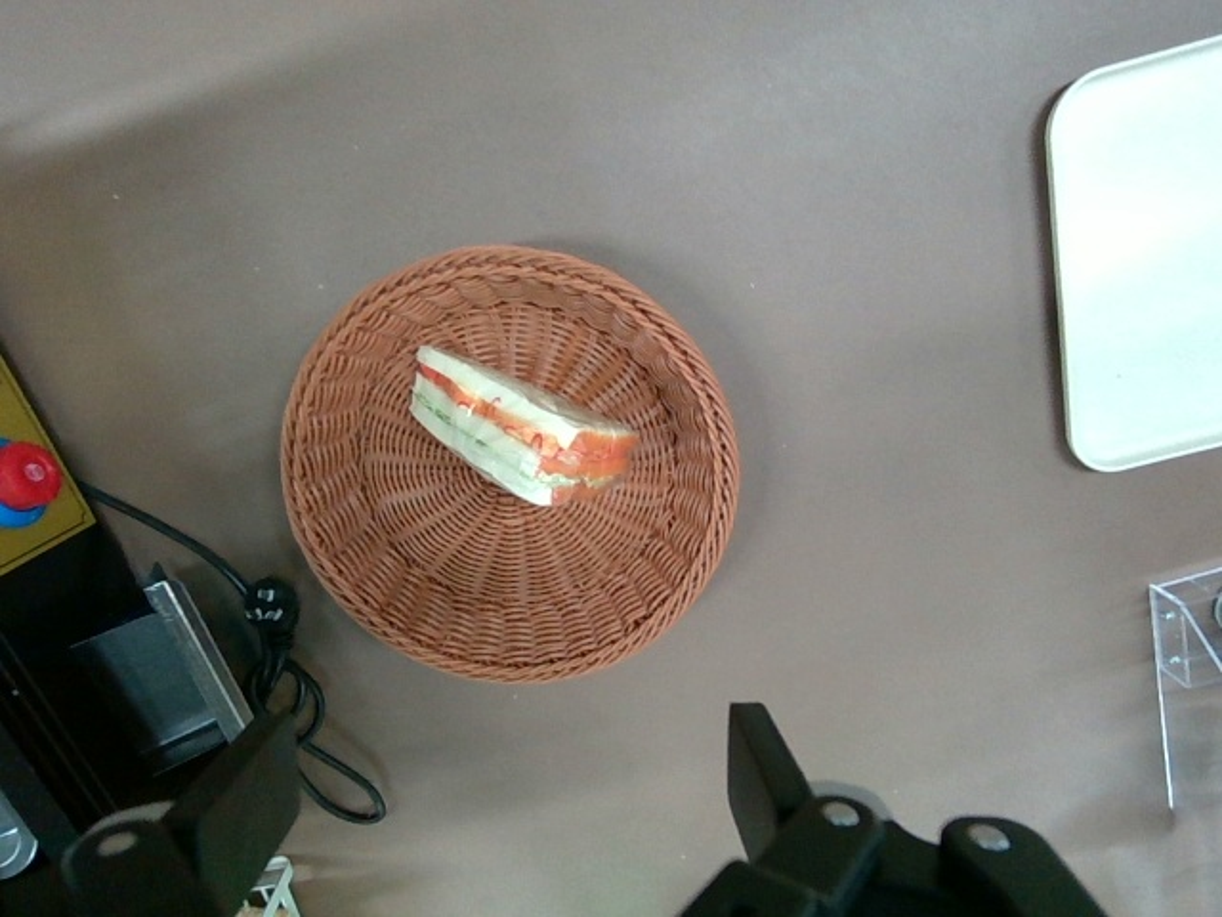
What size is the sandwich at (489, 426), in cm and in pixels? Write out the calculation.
Real span ~ 14.4 cm
Edges: (411, 392), (614, 481)
Span in pixels = sqrt((614 - 411)**2 + (481 - 392)**2) = 222 px
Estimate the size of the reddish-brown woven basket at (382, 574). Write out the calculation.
Real span ~ 28.9 cm
Edges: (281, 464), (737, 464)
Span in pixels = 737 - 281 = 456 px
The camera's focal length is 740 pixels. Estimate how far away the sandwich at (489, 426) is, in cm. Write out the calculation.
Distance from the camera = focal length * real span / span in pixels = 740 * 14.4 / 222 = 48.0 cm
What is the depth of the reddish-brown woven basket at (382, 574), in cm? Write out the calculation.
Distance from the camera = focal length * real span / span in pixels = 740 * 28.9 / 456 = 46.9 cm
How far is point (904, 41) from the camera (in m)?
0.45
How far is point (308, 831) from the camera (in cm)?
60.6
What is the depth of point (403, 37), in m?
0.45
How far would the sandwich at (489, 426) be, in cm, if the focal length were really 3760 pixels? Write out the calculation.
Distance from the camera = focal length * real span / span in pixels = 3760 * 14.4 / 222 = 243.9 cm
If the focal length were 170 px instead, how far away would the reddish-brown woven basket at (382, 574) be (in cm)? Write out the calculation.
Distance from the camera = focal length * real span / span in pixels = 170 * 28.9 / 456 = 10.8 cm
